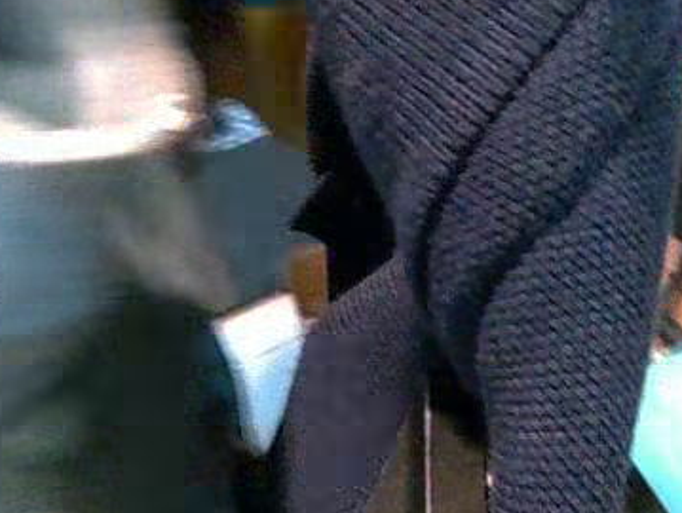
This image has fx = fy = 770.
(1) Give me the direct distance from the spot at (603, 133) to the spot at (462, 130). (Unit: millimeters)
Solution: Around 12 millimeters.
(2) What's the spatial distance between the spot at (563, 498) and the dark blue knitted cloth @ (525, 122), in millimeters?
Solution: Just about 32 millimeters.
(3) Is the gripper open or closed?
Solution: It isn't possible to tell, because the gripper can't be clearly made out in this photo.
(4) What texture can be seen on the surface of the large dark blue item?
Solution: It has a ribbed, knitted texture with rows of small raised stitches.
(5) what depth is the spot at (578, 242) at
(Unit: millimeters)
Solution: 63 millimeters from the camera.
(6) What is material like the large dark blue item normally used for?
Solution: It is normally used for warm clothing or soft coverings.
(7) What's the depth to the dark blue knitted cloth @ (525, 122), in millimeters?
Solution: Somewhere near 64 millimeters.
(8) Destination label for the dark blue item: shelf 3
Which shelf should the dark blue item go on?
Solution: It should go on shelf 3.
